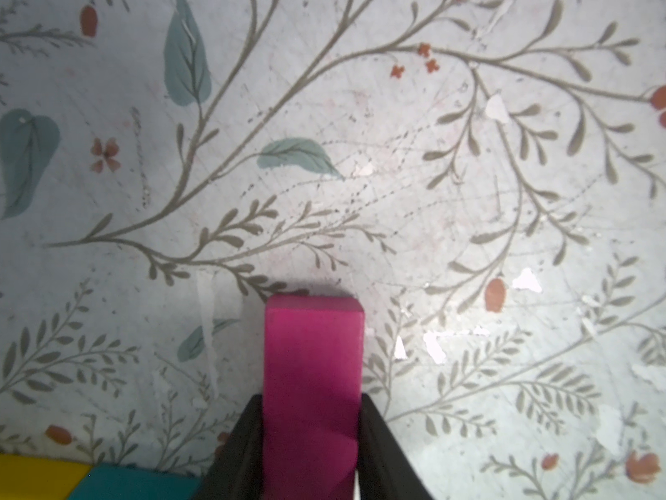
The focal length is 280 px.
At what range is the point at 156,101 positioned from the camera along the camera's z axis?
0.083 metres

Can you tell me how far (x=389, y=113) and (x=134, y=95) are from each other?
3.17 inches

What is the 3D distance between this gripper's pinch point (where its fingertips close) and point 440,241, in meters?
0.069

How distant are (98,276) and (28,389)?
46 millimetres

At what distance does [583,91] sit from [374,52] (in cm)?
6.6

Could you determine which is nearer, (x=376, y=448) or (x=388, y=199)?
(x=376, y=448)

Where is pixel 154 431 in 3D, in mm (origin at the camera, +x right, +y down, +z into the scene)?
(-63, 60, 93)

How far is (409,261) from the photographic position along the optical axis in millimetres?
95

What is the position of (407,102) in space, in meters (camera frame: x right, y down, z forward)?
(0.023, -0.043, 0.090)

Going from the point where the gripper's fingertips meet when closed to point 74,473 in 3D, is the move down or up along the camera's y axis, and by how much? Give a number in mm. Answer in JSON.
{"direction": "down", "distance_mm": 22}

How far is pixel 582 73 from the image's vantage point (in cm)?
9.4

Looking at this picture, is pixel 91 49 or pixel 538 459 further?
pixel 538 459

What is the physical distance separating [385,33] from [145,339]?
12.1cm

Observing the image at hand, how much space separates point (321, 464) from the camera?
0.273 feet

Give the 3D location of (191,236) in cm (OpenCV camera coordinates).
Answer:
(-4.7, -0.4, 8.8)

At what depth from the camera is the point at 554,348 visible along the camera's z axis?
10.3 centimetres

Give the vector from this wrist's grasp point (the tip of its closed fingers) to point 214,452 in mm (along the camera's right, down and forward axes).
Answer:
(-33, 17, 1)

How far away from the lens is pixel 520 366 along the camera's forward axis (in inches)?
4.04

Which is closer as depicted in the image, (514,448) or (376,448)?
(376,448)

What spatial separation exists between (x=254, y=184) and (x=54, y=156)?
0.212 ft

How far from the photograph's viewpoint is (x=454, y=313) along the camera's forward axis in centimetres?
9.9

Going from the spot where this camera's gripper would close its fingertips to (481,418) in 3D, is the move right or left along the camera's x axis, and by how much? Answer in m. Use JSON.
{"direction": "right", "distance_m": 0.060}

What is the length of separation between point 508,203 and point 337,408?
81mm

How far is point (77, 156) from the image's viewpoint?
3.23 inches

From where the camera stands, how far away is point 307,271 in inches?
3.65
